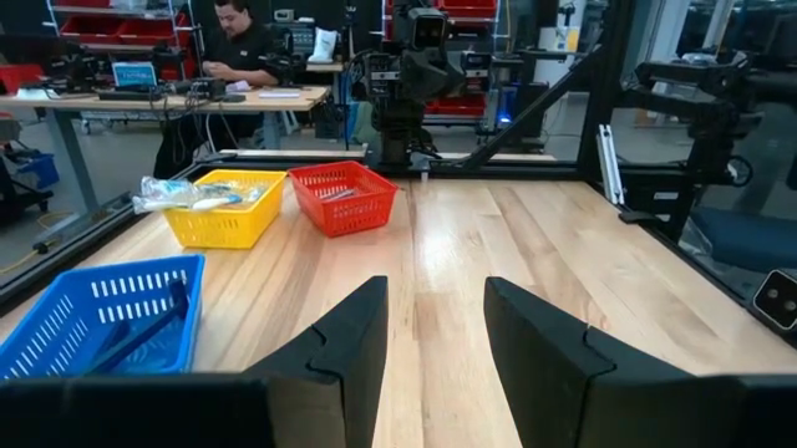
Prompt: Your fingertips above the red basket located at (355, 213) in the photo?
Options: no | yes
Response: no

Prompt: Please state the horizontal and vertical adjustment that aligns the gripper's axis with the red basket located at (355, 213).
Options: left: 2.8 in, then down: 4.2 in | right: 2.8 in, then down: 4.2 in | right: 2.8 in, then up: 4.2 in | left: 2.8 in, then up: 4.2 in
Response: left: 2.8 in, then down: 4.2 in

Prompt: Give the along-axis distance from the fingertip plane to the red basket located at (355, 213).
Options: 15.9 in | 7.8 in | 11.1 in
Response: 15.9 in

